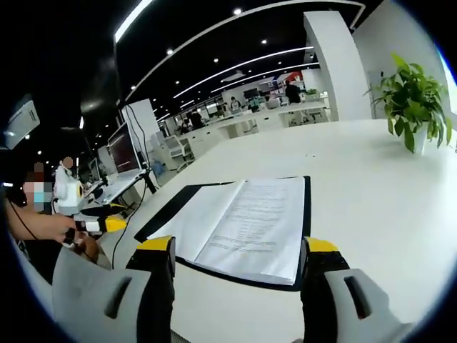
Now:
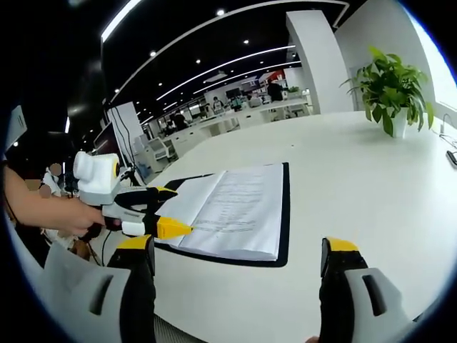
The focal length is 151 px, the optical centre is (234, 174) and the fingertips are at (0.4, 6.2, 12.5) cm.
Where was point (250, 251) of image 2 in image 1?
[269, 275]
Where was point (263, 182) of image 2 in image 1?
[284, 198]
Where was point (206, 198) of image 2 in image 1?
[224, 211]
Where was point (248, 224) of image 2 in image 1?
[267, 244]
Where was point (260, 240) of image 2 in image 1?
[280, 264]
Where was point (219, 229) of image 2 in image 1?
[237, 248]
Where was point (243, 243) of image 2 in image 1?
[262, 265]
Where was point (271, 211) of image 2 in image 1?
[291, 232]
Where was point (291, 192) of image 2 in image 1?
[312, 211]
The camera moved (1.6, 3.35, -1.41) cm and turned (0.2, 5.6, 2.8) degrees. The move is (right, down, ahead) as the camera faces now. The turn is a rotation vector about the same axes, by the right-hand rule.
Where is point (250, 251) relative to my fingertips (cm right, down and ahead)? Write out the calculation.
In image 1: (269, 275)
Lens distortion: too large to triangulate
Depth by eye ≈ 19.7 cm
Right of the camera ≈ 2.3 cm
Down from the camera ≈ 11.1 cm
Offset = (right, down, depth) − fingertips = (2.3, 11.1, 19.7) − (0.4, 6.2, 12.5) = (1.9, 4.9, 7.2) cm
Between the fingers? no
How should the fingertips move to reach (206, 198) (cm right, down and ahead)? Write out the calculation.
In image 1: (224, 211)
Lens distortion: small
Without the rotation = (224, 211) rotated by (-0.2, -5.6, -2.8) degrees = (211, 213)
Parallax in y = 213 − 198 = 15 px
Pixels from centre = 213 − 174 = 39 px
Depth = (focal length × move down − pixels from centre × move ahead) / parallax = (151 × 3.35 − 39 × (-1.41)) / 15 = (505.85 − (-54.99)) / 15 = 560.84 / 15 = 37.4 cm
Right of the camera ≈ -7.1 cm
Down from the camera ≈ 5.9 cm
Offset = (right, down, depth) − fingertips = (-7.1, 5.9, 37.4) − (0.4, 6.2, 12.5) = (-7.5, -0.3, 24.9) cm
Between the fingers? no
